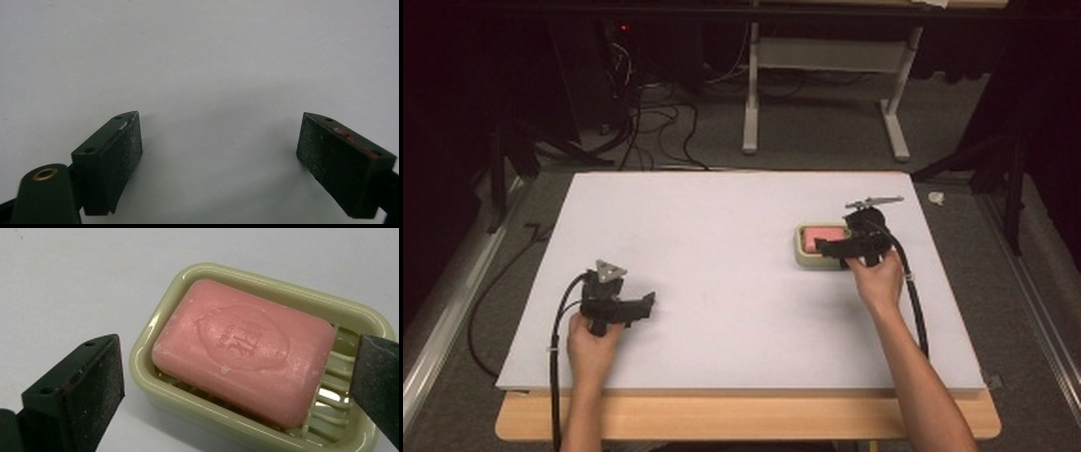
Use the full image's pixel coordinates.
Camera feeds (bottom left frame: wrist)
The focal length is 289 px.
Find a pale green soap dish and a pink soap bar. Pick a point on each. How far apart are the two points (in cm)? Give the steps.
Pale green soap dish: at (198, 404), depth ≈ 13.4 cm
Pink soap bar: at (244, 346), depth ≈ 13.2 cm
Offset in the image plane ≈ 3.5 cm
Depth offset = 13.4 − 13.2 = 0.2 cm
Distance = √(offset in the image plane² + depth offset²) = √(3.5² + 0.2²) = 3.5 cm
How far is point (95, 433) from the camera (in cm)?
7.7
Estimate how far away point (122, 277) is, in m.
0.216
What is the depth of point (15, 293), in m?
0.220
